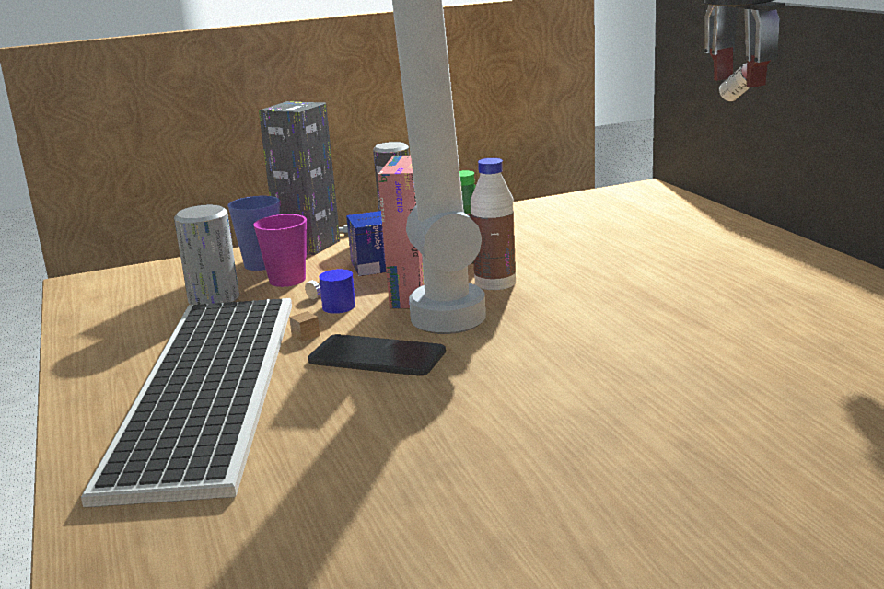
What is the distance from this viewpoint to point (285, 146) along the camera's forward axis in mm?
1376

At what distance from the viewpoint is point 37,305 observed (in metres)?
3.916

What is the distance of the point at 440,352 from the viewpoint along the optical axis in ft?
3.487

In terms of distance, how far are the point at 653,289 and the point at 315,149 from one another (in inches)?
20.42

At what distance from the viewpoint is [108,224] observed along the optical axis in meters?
1.651

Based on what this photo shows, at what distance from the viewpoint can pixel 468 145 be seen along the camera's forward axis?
6.025ft

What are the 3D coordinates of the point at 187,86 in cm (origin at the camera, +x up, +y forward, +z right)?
(34.8, 162.4, -42.5)

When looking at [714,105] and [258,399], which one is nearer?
[258,399]

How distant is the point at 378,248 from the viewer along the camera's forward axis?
4.327 ft

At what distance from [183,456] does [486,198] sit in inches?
20.40

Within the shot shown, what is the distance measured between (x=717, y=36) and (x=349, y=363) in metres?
0.594

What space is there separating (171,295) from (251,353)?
0.940 ft

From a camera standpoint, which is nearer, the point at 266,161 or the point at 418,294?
the point at 418,294

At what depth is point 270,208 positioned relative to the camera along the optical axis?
4.404ft

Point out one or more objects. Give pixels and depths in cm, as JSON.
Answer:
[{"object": "cup", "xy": [247, 228], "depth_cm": 134.4}, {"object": "bottle", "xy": [494, 228], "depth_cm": 121.8}]

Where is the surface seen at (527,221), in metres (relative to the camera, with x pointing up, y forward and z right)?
(0.114, 1.515, 0.133)

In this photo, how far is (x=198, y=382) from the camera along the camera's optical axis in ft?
3.306

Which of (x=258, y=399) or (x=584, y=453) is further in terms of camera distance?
(x=258, y=399)
